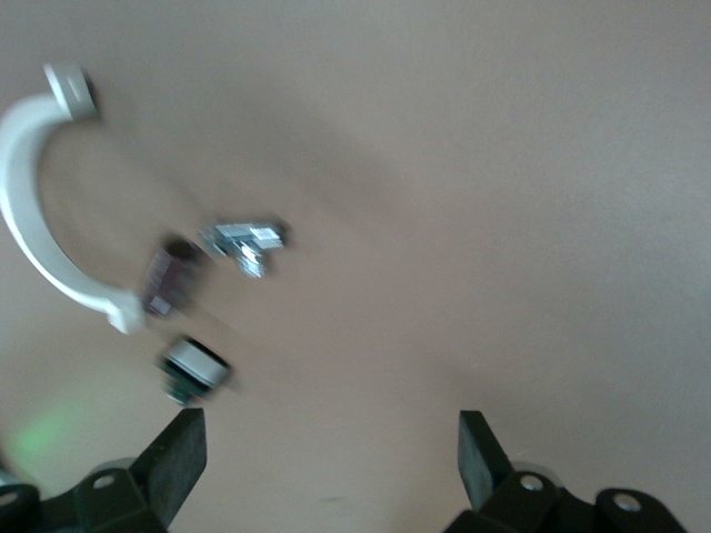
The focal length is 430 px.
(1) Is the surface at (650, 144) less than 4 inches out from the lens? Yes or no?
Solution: No
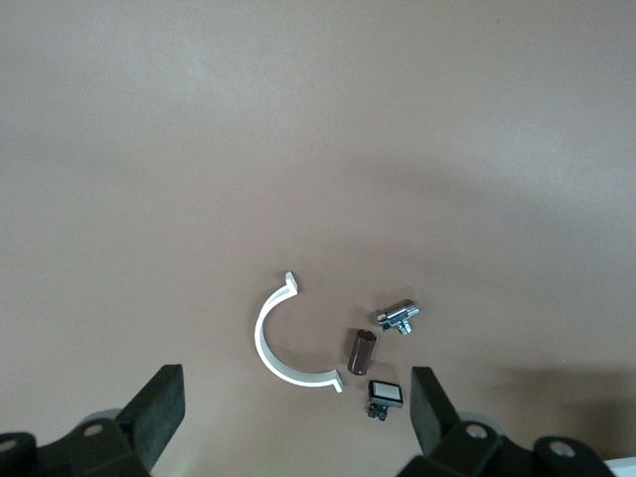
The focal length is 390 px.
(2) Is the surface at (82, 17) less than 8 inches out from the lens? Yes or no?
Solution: No
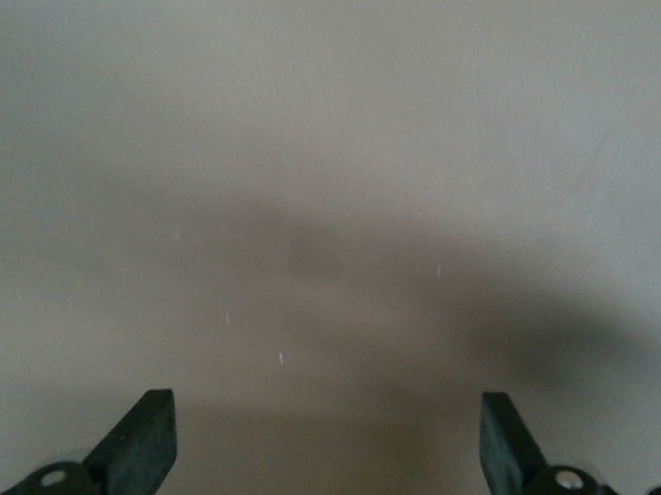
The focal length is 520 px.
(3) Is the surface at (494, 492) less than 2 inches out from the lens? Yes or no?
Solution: No
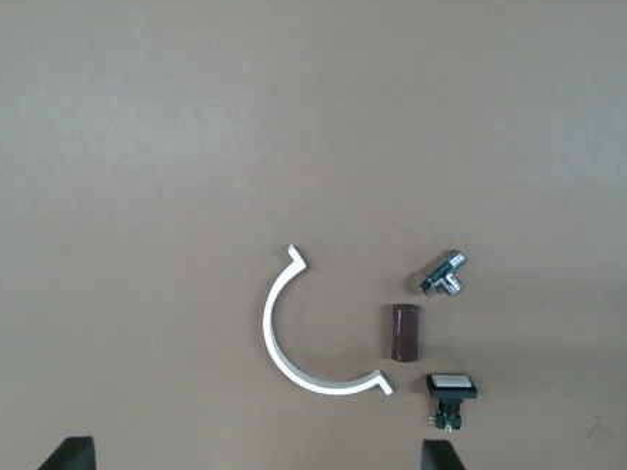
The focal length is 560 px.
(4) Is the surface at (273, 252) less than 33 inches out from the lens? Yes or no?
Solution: Yes
